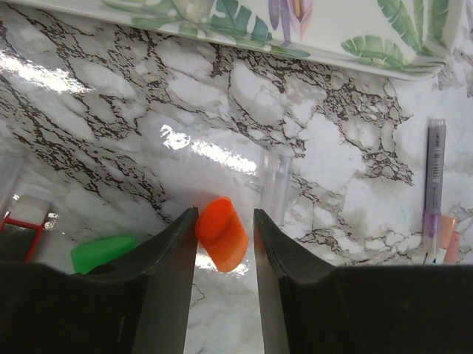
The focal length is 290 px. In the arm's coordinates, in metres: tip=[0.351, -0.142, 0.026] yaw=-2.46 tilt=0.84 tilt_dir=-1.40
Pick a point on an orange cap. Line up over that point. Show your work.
Orange cap: at (220, 232)
Spot straight below the gripper: (226, 216)
Error right in the image ≈ -0.008 m
Error up in the image ≈ -0.004 m
Image right, in the arm's axes = (cos(yaw), sin(yaw)) = (cos(-2.46), sin(-2.46)) = (-0.777, -0.630)
Image up, in the arm's axes = (-sin(yaw), cos(yaw)) = (0.630, -0.777)
Move = error right × image right + error up × image up = -0.008 × (-0.777, -0.630) + (-0.004) × (0.630, -0.777) = (0.004, 0.008) m
New position = tip + move = (0.351, -0.142) + (0.004, 0.008) = (0.355, -0.134) m
Length of the move = √(0.004² + 0.008²) = 0.009 m
Lined up before the move (within 0.02 m)? 0.009 < 0.02, so yes
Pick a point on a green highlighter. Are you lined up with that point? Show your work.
Green highlighter: at (91, 254)
Spot straight below the gripper: (226, 216)
Error right in the image ≈ -0.063 m
Error up in the image ≈ -0.008 m
Image right, in the arm's axes = (cos(yaw), sin(yaw)) = (cos(-2.46), sin(-2.46)) = (-0.777, -0.630)
Image up, in the arm's axes = (-sin(yaw), cos(yaw)) = (0.630, -0.777)
Move = error right × image right + error up × image up = -0.063 × (-0.777, -0.630) + (-0.008) × (0.630, -0.777) = (0.044, 0.046) m
New position = tip + move = (0.351, -0.142) + (0.044, 0.046) = (0.395, -0.096) m
Length of the move = √(0.044² + 0.046²) = 0.064 m
Lined up (within 0.02 m)? 0.064 ≥ 0.02, so no
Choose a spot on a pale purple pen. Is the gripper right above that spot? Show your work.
Pale purple pen: at (437, 127)
Spot straight below the gripper: (226, 216)
Error right in the image ≈ 0.191 m
Error up in the image ≈ 0.048 m
Image right, in the arm's axes = (cos(yaw), sin(yaw)) = (cos(-2.46), sin(-2.46)) = (-0.777, -0.630)
Image up, in the arm's axes = (-sin(yaw), cos(yaw)) = (0.630, -0.777)
Move = error right × image right + error up × image up = 0.191 × (-0.777, -0.630) + 0.048 × (0.630, -0.777) = (-0.118, -0.158) m
New position = tip + move = (0.351, -0.142) + (-0.118, -0.158) = (0.233, -0.300) m
Length of the move = √((-0.118)² + (-0.158)²) = 0.197 m
Lined up (within 0.02 m)? 0.197 ≥ 0.02, so no
